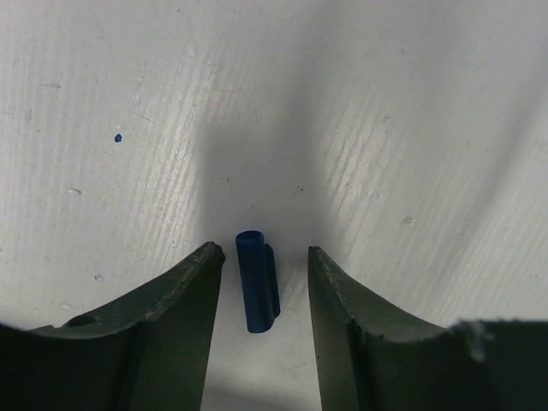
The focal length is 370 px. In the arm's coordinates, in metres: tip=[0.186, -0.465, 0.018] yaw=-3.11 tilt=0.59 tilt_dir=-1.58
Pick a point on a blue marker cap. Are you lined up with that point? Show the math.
Blue marker cap: at (257, 269)
Going straight down, the gripper lands at: (261, 252)
Error right in the image ≈ -0.002 m
Error up in the image ≈ -0.005 m
Image right, in the arm's axes = (cos(yaw), sin(yaw)) = (cos(-3.11), sin(-3.11)) = (-1.000, -0.032)
Image up, in the arm's axes = (-sin(yaw), cos(yaw)) = (0.032, -1.000)
Move = error right × image right + error up × image up = -0.002 × (-1.000, -0.032) + (-0.005) × (0.032, -1.000) = (0.002, 0.005) m
New position = tip + move = (0.186, -0.465) + (0.002, 0.005) = (0.188, -0.460) m
Length of the move = √(0.002² + 0.005²) = 0.005 m
Lined up (within 0.02 m)? 0.005 < 0.02, so yes
